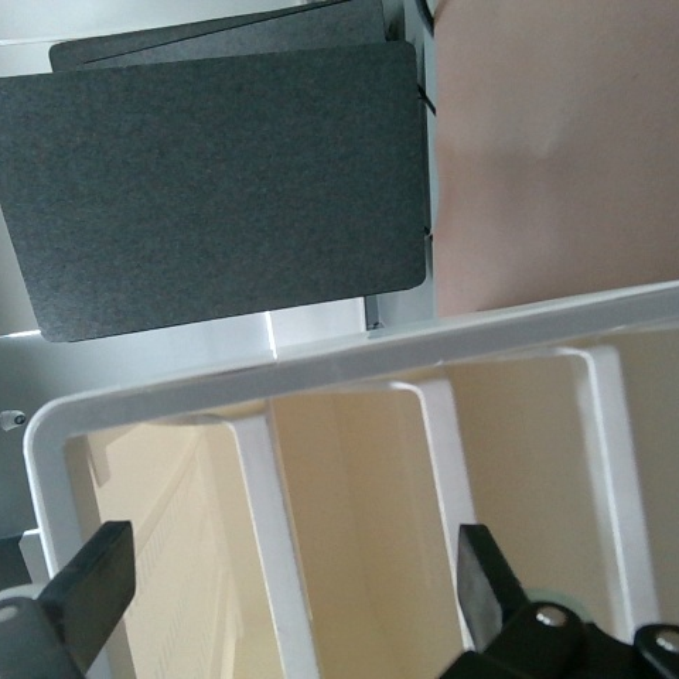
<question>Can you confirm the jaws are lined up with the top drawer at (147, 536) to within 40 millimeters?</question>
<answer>Nope</answer>
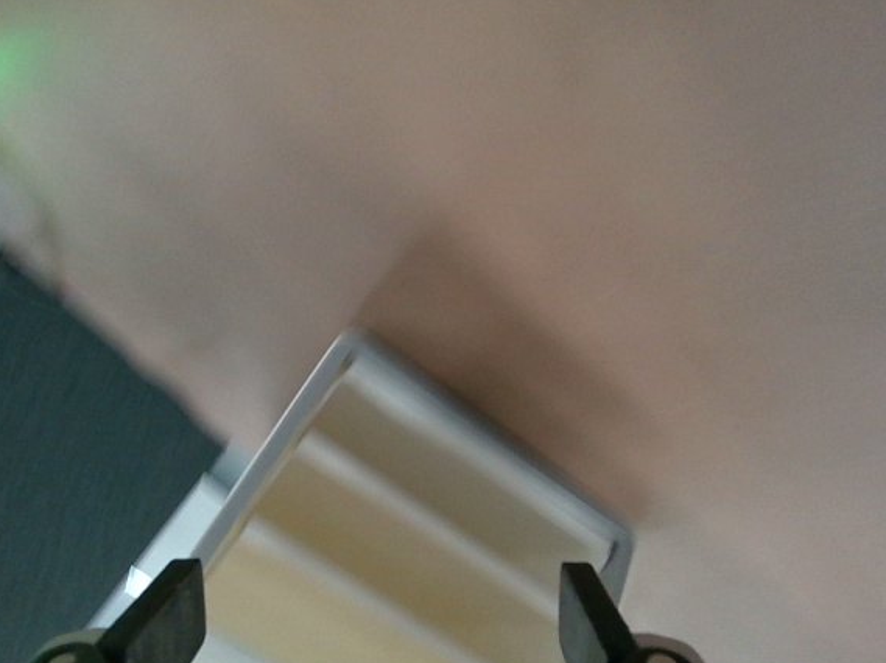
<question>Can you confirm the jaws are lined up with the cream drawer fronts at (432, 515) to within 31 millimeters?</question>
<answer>Nope</answer>
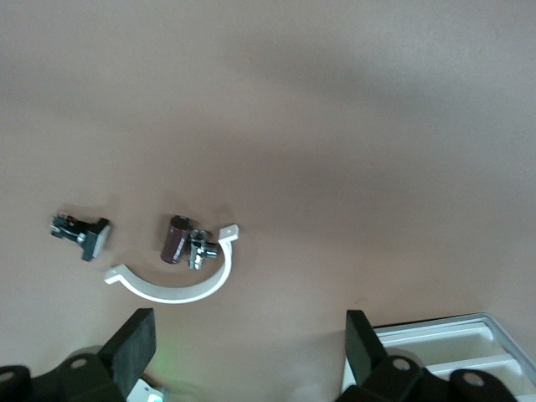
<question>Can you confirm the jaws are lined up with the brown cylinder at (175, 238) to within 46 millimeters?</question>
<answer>Nope</answer>
